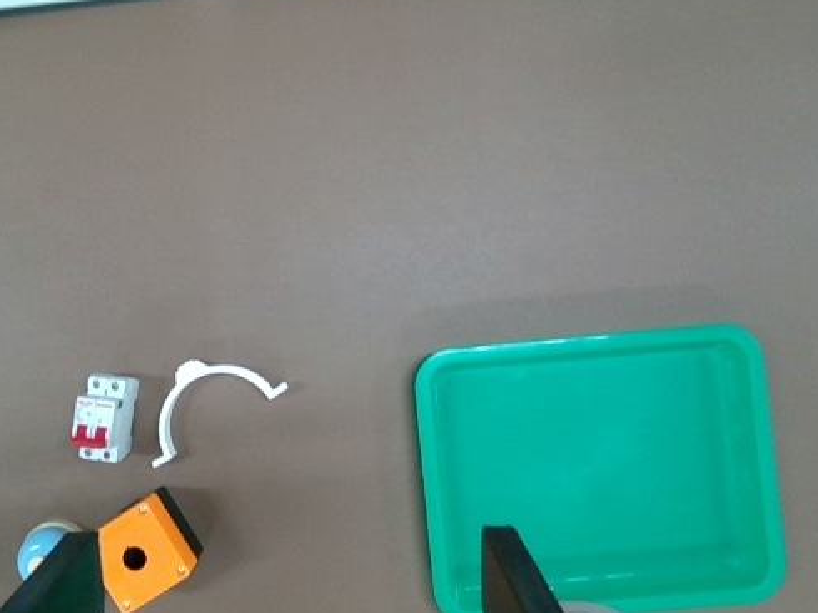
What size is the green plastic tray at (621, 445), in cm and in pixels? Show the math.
Physical span ≈ 33.3 cm
Edge pixels: (424, 491), (773, 460)
Span in pixels = √((773 - 424)² + (491 - 460)²) = 350 px
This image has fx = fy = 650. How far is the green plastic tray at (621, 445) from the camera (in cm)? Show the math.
Distance from the camera = focal length · physical span / span in pixels = 650 · 33.3 / 350 = 61.8 cm
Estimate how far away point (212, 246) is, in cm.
64.3
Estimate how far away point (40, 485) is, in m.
0.64
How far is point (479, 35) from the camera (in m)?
0.64
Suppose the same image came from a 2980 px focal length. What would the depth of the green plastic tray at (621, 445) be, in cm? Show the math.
Distance from the camera = focal length · physical span / span in pixels = 2980 · 33.3 / 350 = 283.5 cm
